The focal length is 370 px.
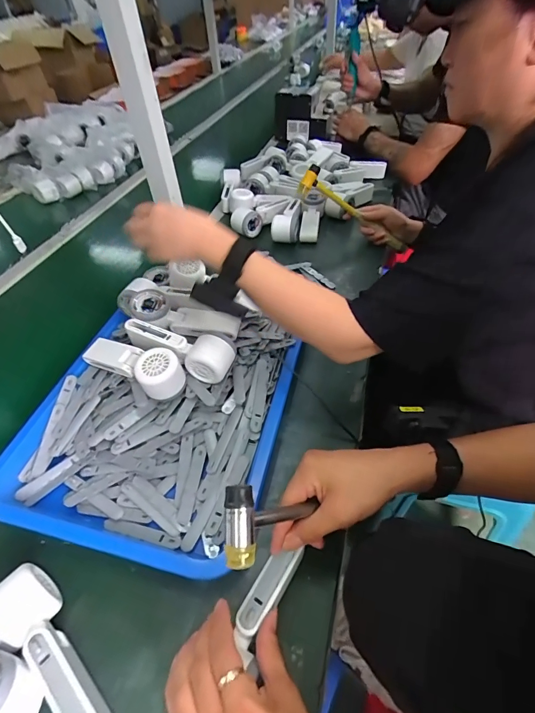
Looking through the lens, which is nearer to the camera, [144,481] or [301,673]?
[301,673]

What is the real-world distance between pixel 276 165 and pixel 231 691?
3.858ft

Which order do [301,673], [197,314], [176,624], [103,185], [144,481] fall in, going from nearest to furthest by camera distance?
[301,673] → [176,624] → [144,481] → [197,314] → [103,185]

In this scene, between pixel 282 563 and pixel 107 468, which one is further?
pixel 107 468

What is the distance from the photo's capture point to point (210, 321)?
562 mm

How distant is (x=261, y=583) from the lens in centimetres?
34.6

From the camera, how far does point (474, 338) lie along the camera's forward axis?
18.87 inches

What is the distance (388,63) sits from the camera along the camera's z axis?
165.8cm

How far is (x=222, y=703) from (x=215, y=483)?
8.30 inches

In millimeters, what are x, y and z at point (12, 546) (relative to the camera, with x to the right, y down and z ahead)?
(-290, 215, 421)

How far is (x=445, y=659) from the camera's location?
0.320 m

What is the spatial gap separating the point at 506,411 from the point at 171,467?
531 millimetres

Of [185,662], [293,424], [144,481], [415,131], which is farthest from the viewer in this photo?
[415,131]

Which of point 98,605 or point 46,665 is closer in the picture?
point 46,665

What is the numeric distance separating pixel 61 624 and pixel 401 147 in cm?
118.5

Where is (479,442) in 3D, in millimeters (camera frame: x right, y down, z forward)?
(215, 88, 377)

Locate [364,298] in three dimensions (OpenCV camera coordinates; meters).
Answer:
(0.114, -0.069, 0.437)

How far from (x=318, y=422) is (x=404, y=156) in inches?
34.25

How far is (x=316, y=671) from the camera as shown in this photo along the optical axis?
34.0 cm

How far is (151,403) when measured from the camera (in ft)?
1.675

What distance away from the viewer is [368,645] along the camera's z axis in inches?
13.14

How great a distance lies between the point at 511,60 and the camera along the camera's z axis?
0.445 m

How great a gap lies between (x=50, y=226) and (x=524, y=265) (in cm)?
136.9
